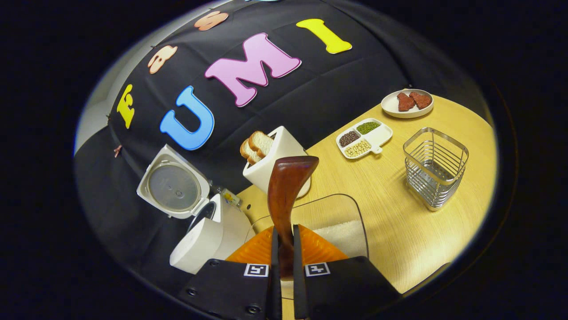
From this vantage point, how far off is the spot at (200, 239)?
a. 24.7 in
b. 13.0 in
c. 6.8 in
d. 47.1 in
c
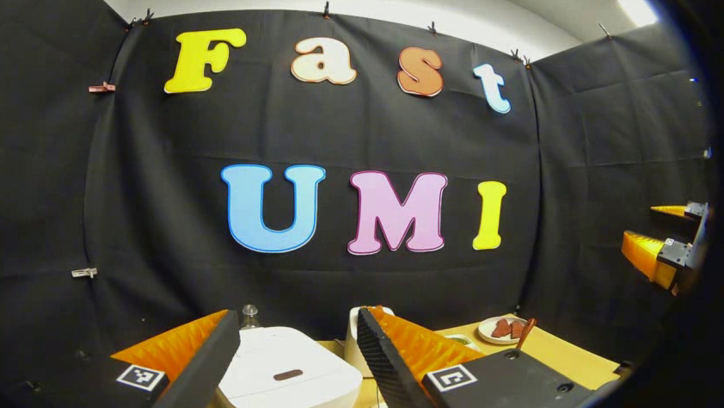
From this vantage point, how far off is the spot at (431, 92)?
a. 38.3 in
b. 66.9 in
a
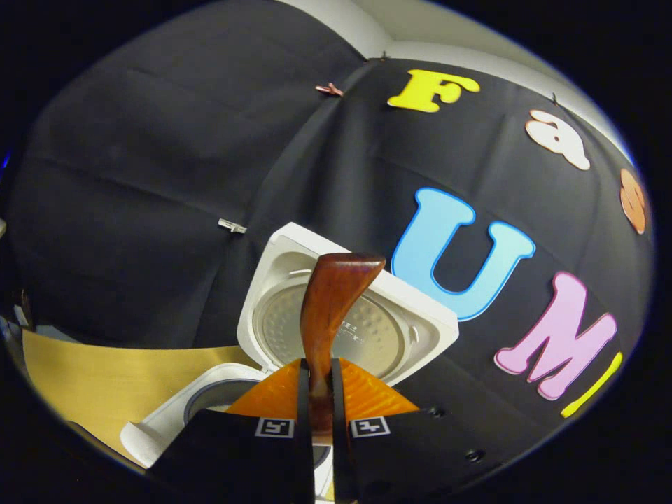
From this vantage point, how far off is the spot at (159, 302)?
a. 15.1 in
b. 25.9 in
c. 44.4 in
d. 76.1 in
b
